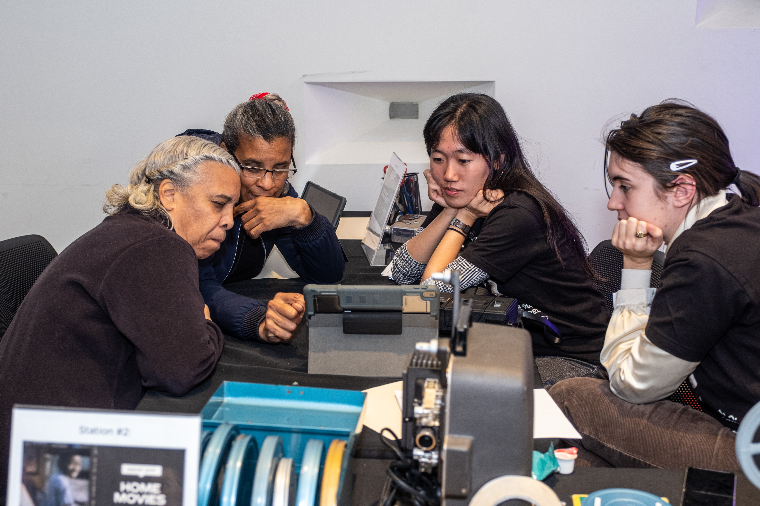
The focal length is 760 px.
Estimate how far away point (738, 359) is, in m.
1.27
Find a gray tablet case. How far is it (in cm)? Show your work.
Position in the image: (367, 327)
Endpoints: (309, 336), (437, 315)
Size in pixels = sqrt((437 - 309)**2 + (336 - 315)**2) = 130 px
Real size ~ 22.3 cm
Distance = focal length * real size / size in pixels = 760 * 22.3 / 130 = 130.4 cm
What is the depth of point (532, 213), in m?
1.66
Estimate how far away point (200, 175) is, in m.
1.43
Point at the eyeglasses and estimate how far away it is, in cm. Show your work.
Position in the image: (263, 171)
Endpoints: (240, 169), (296, 171)
Size in pixels = sqrt((296 - 240)**2 + (171 - 169)**2) = 56 px
Real size ~ 13.5 cm
Distance = focal length * real size / size in pixels = 760 * 13.5 / 56 = 183.2 cm
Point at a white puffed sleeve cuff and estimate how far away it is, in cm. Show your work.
Position in the image: (634, 297)
Endpoints: (612, 300), (656, 292)
Size in pixels = sqrt((656 - 612)**2 + (300 - 292)**2) = 45 px
Real size ~ 8.1 cm
Distance = focal length * real size / size in pixels = 760 * 8.1 / 45 = 136.8 cm
